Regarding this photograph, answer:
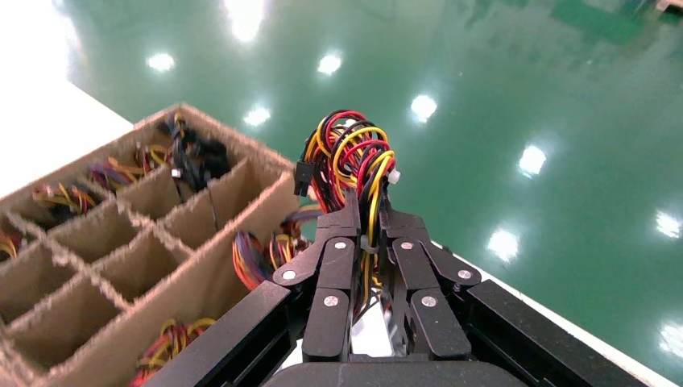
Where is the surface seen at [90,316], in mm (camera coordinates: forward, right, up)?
(449, -327, -153)

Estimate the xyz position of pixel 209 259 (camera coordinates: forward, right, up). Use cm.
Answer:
(45.9, -17.6, -8.1)

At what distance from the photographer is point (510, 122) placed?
258.0 centimetres

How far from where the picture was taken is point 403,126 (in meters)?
2.357

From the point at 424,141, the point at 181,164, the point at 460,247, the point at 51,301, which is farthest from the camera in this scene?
the point at 424,141

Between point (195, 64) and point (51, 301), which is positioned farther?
point (195, 64)

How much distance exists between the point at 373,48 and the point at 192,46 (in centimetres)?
141.2

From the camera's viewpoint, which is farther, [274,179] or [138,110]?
[138,110]

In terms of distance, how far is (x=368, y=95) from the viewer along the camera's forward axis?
2513 mm

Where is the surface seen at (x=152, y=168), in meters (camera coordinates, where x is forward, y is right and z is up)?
(0.573, -0.313, 0.047)

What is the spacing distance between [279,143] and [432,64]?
1602mm

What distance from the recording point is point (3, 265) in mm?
423

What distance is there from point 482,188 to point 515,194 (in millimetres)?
207

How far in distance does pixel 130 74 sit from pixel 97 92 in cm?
24.5

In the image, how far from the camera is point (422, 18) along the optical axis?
3.472 m

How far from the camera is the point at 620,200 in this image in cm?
220.1

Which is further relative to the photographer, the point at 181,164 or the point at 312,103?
the point at 312,103

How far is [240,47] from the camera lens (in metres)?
2.646

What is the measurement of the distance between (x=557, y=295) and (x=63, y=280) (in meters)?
1.949

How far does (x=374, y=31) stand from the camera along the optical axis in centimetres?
314.8

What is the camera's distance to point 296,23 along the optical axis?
300.2 centimetres

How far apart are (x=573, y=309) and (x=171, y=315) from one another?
73.76 inches

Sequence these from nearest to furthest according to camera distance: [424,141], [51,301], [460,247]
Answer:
[51,301] < [460,247] < [424,141]
